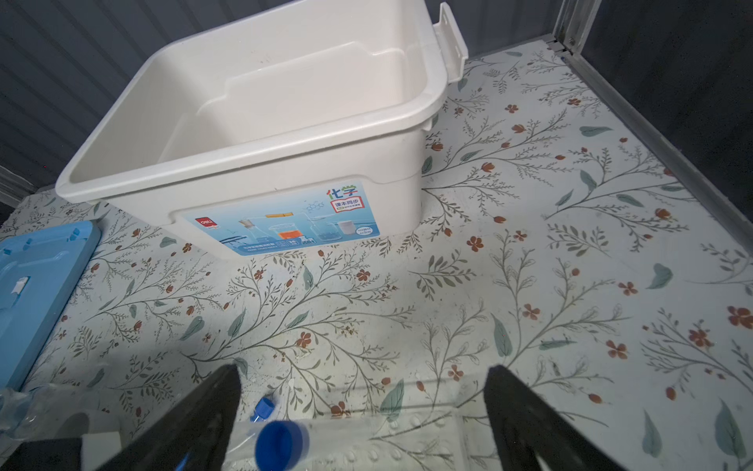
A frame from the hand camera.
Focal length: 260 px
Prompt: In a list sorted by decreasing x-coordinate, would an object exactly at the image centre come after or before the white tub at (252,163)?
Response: before

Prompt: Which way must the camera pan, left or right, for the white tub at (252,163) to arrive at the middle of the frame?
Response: left

